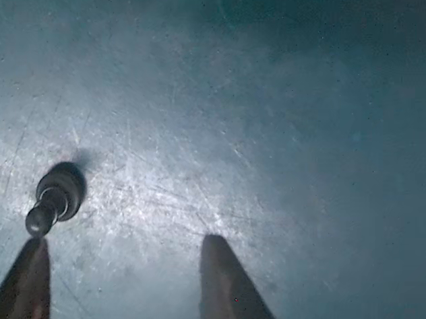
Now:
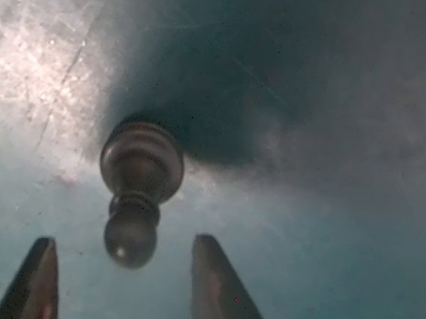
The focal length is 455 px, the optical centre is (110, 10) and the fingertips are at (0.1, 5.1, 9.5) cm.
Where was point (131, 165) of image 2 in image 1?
[49, 190]
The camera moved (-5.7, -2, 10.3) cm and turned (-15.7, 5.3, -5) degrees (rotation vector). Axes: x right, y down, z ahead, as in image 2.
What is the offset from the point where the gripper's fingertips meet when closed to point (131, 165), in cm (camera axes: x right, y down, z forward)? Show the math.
Same point in image 1: (49, 190)
Lens distortion: small
Without the rotation = (49, 190) rotated by (15.7, -5.3, 5) degrees = (1, 51)
Shift in x = 1 − 131 = -130 px
Pixels from centre = 1 − 110 = -109 px
Depth = (focal length × move right − pixels from centre × move ahead) / shift = (455 × (-5.7) − (-109) × 10.3) / (-130) = (-2593.5 − (-1122.7)) / (-130) = -1470.8 / (-130) = 11.3 cm
Right of the camera ≈ 0.5 cm
Down from the camera ≈ 3.6 cm
Offset = (right, down, depth) − fingertips = (0.5, 3.6, 11.3) − (0.1, 5.1, 9.5) = (0.4, -1.5, 1.8) cm
Would closing now pinch that exact spot? no
